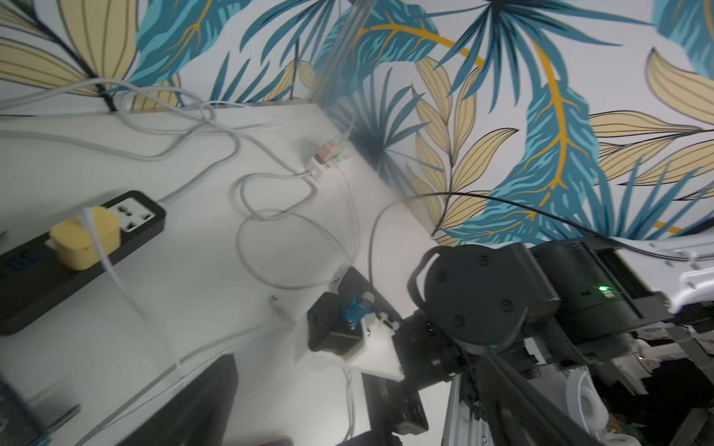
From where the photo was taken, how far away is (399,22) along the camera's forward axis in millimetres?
651

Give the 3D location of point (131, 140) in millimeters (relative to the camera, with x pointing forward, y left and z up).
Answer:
(374, 337, 114)

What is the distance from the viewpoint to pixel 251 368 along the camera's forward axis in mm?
308

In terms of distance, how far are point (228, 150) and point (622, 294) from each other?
55.4 centimetres

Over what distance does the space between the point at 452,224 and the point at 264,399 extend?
67.2 cm

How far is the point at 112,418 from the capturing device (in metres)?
0.224

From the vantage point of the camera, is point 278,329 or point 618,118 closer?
point 278,329

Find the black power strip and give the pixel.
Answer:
(34, 287)

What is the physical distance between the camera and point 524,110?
0.601 meters

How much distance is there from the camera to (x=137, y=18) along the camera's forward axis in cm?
34.1

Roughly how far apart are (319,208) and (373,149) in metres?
0.365

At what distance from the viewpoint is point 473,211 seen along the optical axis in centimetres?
74.6

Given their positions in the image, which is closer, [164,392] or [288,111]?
[164,392]

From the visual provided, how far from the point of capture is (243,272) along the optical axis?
36.7 cm

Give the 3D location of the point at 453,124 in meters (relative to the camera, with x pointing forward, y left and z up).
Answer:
(0.682, -0.265, 0.248)

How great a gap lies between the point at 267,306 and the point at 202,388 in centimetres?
30.4

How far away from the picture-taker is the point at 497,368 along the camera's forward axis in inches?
3.25

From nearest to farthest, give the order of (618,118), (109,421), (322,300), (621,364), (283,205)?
1. (322,300)
2. (109,421)
3. (283,205)
4. (618,118)
5. (621,364)
